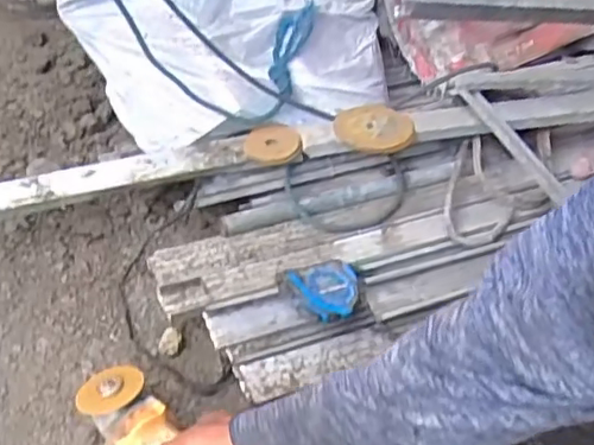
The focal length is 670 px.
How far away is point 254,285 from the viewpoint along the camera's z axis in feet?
2.580

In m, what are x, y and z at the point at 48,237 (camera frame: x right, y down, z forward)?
(-0.354, 0.022, 0.918)

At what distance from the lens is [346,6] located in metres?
0.916

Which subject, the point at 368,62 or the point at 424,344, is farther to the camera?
the point at 368,62

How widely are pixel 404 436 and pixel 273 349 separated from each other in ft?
0.922

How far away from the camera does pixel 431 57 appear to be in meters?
1.131

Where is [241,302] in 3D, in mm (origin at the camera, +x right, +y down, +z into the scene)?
(-65, 91, 764)

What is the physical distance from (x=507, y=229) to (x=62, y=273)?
0.587m

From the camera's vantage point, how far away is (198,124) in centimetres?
89.8

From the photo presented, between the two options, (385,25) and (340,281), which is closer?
(340,281)

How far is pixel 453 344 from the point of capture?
463 mm

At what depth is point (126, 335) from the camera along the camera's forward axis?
810 millimetres

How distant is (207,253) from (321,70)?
0.301 metres

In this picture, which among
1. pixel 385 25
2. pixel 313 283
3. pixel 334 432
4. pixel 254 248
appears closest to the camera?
pixel 334 432

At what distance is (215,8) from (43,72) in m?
0.470

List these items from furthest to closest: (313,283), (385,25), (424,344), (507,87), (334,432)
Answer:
(385,25), (507,87), (313,283), (334,432), (424,344)

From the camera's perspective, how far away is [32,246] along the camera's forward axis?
90.6 centimetres

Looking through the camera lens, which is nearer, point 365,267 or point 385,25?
point 365,267

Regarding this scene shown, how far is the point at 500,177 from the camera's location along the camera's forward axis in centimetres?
99.4

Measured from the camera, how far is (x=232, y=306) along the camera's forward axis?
75.9 centimetres

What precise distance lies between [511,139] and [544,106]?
0.325 ft

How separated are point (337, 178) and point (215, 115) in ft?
0.641

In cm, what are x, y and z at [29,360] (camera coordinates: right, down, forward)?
(-32.2, 16.5, 77.6)
